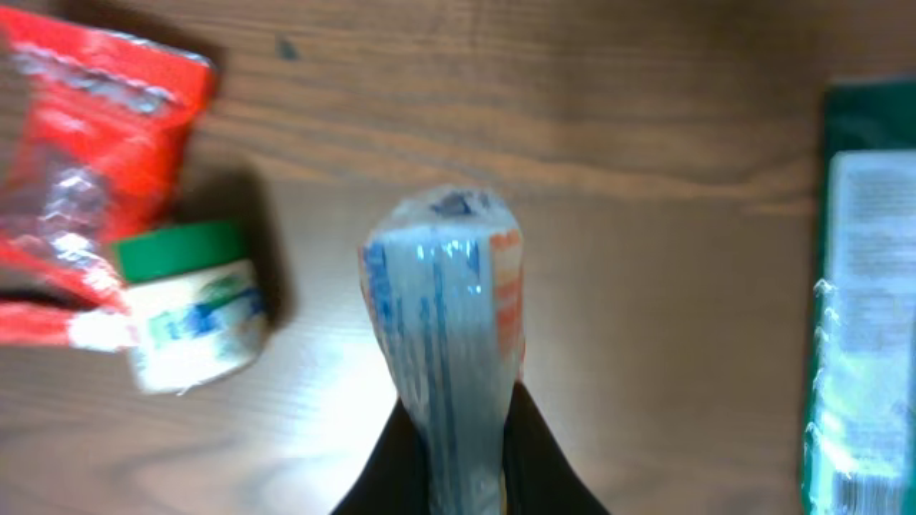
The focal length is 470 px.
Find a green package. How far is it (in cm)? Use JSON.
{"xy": [856, 464], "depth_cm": 28.2}
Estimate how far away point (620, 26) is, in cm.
26.3
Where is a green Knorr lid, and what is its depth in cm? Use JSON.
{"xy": [182, 249], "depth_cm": 23.8}
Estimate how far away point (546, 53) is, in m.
0.267
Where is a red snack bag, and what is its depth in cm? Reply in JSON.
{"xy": [122, 87], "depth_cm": 25.6}
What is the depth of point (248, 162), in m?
0.286
